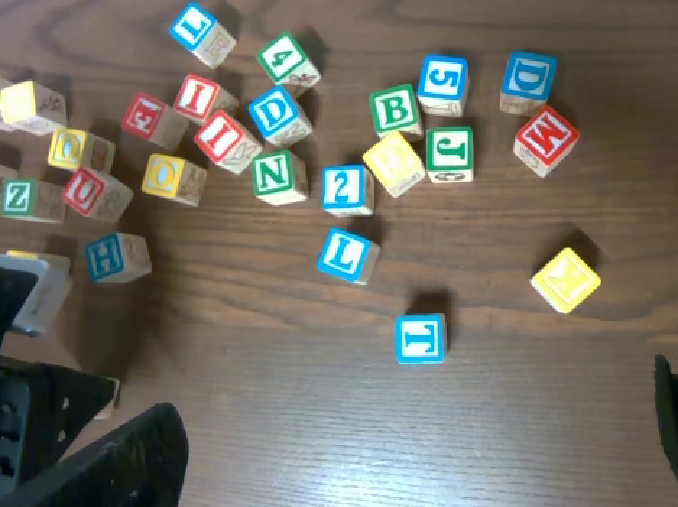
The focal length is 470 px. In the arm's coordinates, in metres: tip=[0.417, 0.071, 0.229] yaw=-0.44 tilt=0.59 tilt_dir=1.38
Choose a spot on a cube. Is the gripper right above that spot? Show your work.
Cube: at (531, 67)
Where the gripper would land: (463, 357)
Error right in the picture ≈ 0.049 m
Error up in the picture ≈ 0.189 m
Picture right, in the arm's axes = (cos(yaw), sin(yaw)) = (cos(-0.44), sin(-0.44)) = (0.905, -0.426)
Picture up, in the arm's axes = (-sin(yaw), cos(yaw)) = (0.426, 0.905)
Move = error right × picture right + error up × picture up = 0.049 × (0.905, -0.426) + 0.189 × (0.426, 0.905) = (0.125, 0.150) m
Target = tip + move = (0.417, 0.071) + (0.125, 0.150) = (0.542, 0.221) m
Distance to move = √(0.125² + 0.150²) = 0.195 m
Lined up (within 0.02 m)? 0.195 ≥ 0.02, so no
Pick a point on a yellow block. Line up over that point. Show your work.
Yellow block: at (165, 165)
Where the gripper would land: (463, 357)
Error right in the picture ≈ -0.215 m
Error up in the picture ≈ 0.138 m
Picture right, in the arm's axes = (cos(yaw), sin(yaw)) = (cos(-0.44), sin(-0.44)) = (0.905, -0.426)
Picture up, in the arm's axes = (-sin(yaw), cos(yaw)) = (0.426, 0.905)
Move = error right × picture right + error up × picture up = -0.215 × (0.905, -0.426) + 0.138 × (0.426, 0.905) = (-0.136, 0.216) m
Target = tip + move = (0.417, 0.071) + (-0.136, 0.216) = (0.281, 0.287) m
Distance to move = √((-0.136)² + 0.216²) = 0.255 m
Already lined up (within 0.02 m)? 0.255 ≥ 0.02, so no
